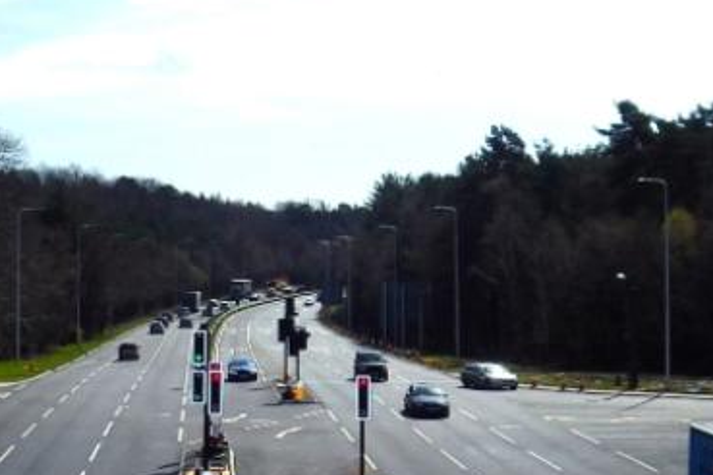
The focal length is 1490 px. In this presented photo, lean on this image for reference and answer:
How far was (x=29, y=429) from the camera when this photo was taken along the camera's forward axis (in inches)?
2343

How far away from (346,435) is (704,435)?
24690 mm

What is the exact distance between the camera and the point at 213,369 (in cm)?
4584

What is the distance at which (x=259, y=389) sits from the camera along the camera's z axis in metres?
78.3

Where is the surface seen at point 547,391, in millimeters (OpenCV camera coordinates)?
(9914, 8005, 78560)

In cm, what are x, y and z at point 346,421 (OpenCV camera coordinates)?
(-42, 756, 6106)

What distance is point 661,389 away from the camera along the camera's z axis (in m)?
78.6

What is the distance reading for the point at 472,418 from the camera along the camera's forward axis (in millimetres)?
63012

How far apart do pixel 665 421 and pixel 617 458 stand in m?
11.8

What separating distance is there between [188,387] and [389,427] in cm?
2267

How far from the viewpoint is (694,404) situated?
70.4 meters

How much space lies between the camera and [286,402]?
69.6 metres

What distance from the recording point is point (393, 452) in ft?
168

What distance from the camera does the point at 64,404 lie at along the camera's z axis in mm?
70281

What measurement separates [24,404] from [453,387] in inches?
917

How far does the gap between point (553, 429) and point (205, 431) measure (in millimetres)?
17877

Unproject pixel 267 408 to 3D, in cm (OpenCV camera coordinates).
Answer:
(-402, 772, 6699)
